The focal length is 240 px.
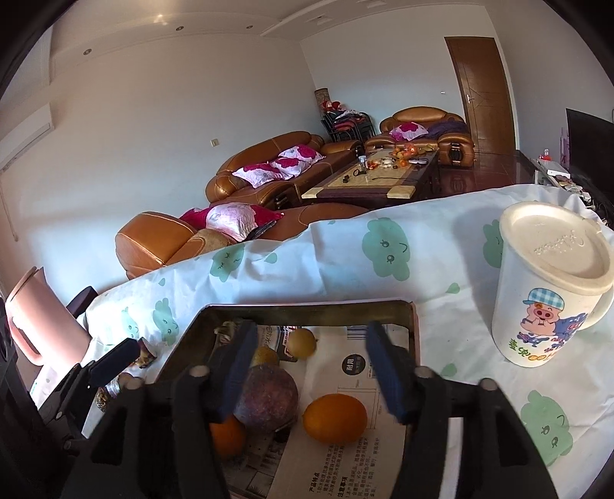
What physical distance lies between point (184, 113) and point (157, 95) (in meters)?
0.429

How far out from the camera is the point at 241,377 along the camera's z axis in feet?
0.286

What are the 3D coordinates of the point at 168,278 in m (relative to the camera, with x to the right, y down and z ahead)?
(-0.190, 0.019, 0.278)

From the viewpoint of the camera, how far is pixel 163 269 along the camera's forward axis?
0.296 metres

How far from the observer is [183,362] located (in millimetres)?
186

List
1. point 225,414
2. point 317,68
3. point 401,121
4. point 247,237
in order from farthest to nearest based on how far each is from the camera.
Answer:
1. point 317,68
2. point 401,121
3. point 247,237
4. point 225,414

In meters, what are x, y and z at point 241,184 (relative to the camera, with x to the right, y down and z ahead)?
(-0.706, -0.839, 2.289)

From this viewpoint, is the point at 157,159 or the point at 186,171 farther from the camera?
the point at 186,171

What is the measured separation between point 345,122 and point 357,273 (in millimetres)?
3900

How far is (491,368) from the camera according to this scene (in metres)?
0.125

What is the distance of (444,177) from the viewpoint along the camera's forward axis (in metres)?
2.430

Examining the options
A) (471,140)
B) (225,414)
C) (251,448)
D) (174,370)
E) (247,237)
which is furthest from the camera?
(471,140)

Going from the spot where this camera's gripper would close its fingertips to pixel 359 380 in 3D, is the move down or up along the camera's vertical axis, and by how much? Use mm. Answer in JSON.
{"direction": "down", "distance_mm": 52}

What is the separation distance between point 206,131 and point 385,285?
2.923 metres

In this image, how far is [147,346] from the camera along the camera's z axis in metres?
0.232

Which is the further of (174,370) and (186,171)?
(186,171)

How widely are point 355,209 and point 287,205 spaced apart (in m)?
0.943

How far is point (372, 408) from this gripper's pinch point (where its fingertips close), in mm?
78

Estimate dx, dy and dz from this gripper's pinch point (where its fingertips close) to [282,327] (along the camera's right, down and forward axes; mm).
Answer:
(-26, 22, 86)

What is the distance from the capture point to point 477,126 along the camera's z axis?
2.595 m

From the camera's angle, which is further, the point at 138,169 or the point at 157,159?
the point at 157,159

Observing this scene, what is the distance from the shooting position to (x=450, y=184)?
2.312 meters

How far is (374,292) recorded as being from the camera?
20.4cm

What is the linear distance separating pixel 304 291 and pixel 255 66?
153.30 inches

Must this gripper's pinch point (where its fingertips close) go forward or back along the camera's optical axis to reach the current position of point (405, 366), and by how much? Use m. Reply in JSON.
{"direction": "back", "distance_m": 0.053}

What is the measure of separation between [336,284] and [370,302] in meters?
0.052

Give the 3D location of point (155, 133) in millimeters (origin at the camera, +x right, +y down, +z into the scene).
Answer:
(-1618, -1381, 1812)
